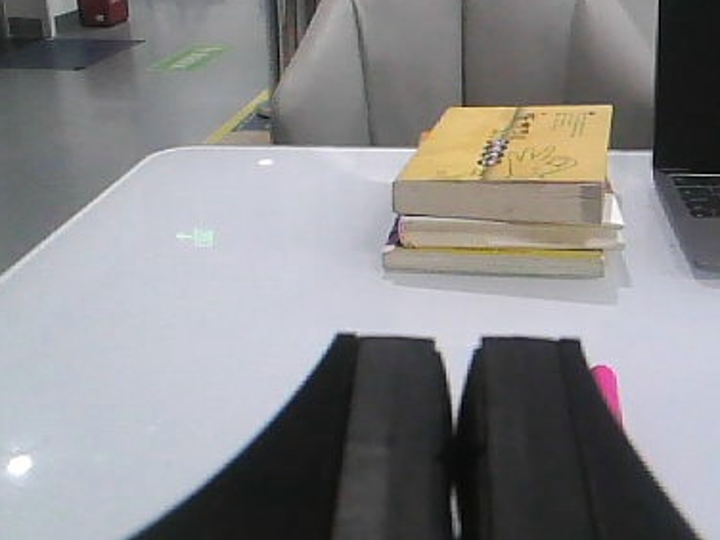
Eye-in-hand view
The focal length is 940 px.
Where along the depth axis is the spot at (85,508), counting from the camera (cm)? Maybe 43.9 cm.
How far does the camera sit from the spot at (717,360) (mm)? It's 523 mm away.
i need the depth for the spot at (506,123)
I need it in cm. 76.5 cm or so.
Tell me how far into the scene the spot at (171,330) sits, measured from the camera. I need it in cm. About 59.2 cm.
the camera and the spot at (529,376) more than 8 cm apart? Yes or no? yes
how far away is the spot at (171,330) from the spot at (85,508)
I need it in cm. Best guess: 16.8 cm.
